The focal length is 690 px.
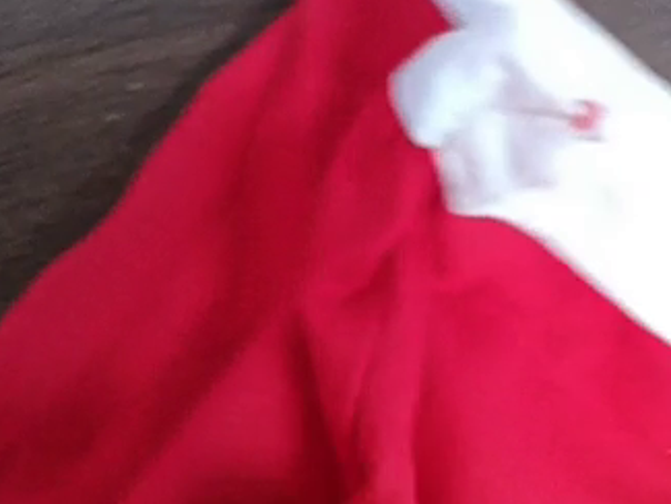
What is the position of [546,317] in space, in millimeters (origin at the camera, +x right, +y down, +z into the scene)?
(37, 12, 117)

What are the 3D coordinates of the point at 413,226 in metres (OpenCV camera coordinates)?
(0.012, -0.004, 0.103)

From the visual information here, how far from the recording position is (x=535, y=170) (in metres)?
0.108

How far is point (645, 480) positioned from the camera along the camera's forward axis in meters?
0.125

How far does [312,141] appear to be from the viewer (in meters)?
0.101

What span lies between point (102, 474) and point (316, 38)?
7.2 cm

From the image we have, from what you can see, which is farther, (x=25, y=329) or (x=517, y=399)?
(x=517, y=399)

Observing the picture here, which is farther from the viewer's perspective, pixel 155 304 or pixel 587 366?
pixel 587 366

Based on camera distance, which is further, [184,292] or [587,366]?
[587,366]

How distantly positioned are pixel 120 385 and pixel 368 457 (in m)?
0.036

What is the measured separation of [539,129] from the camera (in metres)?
0.105

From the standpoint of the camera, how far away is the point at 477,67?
10.1cm

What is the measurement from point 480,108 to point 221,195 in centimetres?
4.1

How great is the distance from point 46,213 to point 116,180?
0.012 metres

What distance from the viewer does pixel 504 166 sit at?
0.106 meters

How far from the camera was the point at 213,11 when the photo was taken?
107 mm

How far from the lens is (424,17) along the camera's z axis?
4.03 inches

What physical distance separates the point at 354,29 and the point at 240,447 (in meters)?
0.064

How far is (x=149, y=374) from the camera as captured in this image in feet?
0.314

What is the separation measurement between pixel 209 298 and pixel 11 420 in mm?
34

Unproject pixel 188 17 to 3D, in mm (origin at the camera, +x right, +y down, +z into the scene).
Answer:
(-24, -37, 105)
